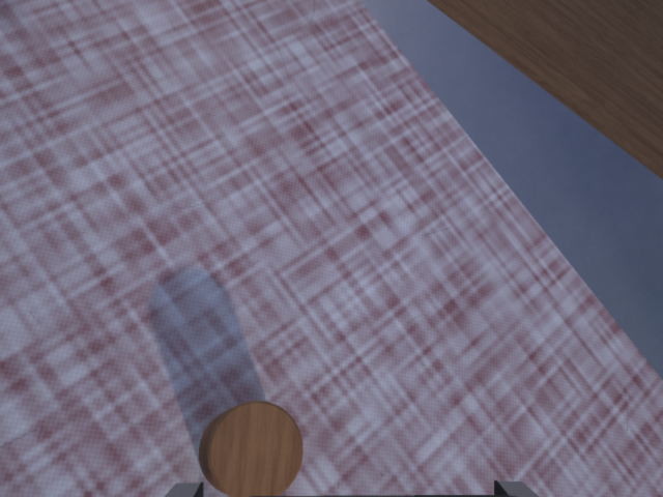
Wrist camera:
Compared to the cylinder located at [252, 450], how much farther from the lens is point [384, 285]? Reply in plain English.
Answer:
I'd say 0.09 metres.
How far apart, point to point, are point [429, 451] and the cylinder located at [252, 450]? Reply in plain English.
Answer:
Best guess: 0.11 metres.
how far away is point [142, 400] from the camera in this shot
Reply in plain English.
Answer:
Maybe 0.25 metres.
